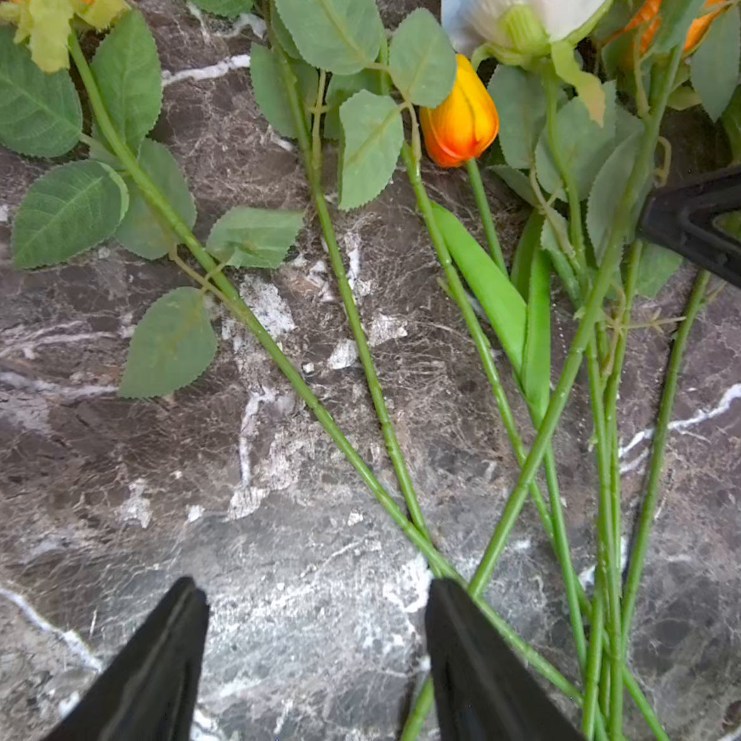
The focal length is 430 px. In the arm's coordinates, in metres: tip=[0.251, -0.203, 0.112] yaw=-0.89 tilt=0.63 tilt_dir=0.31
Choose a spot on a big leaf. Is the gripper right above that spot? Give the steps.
Big leaf: pixel (22, 102)
Going straight down, the gripper lands at: (259, 504)
Gap right in the image ≈ -0.100 m
Gap up in the image ≈ 0.157 m
Image right, in the arm's axes = (cos(yaw), sin(yaw)) = (cos(-0.89), sin(-0.89)) = (0.629, -0.777)
Image up, in the arm's axes = (-sin(yaw), cos(yaw)) = (0.777, 0.629)
Move = gap right × image right + gap up × image up = -0.100 × (0.629, -0.777) + 0.157 × (0.777, 0.629) = (0.059, 0.176) m
New position = tip + move = (0.251, -0.203) + (0.059, 0.176) = (0.310, -0.027) m
Length of the move = √(0.059² + 0.176²) = 0.186 m
Lined up (within 0.02 m)? 0.186 ≥ 0.02, so no
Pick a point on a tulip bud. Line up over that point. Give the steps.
Tulip bud: pixel (460, 126)
Going straight down, the gripper lands at: (259, 504)
Gap right in the image ≈ 0.084 m
Gap up in the image ≈ 0.160 m
Image right, in the arm's axes = (cos(yaw), sin(yaw)) = (cos(-0.89), sin(-0.89)) = (0.629, -0.777)
Image up, in the arm's axes = (-sin(yaw), cos(yaw)) = (0.777, 0.629)
Move = gap right × image right + gap up × image up = 0.084 × (0.629, -0.777) + 0.160 × (0.777, 0.629) = (0.177, 0.035) m
New position = tip + move = (0.251, -0.203) + (0.177, 0.035) = (0.428, -0.168) m
Length of the move = √(0.177² + 0.035²) = 0.180 m
Lined up before moving (within 0.02 m)? 0.180 ≥ 0.02, so no
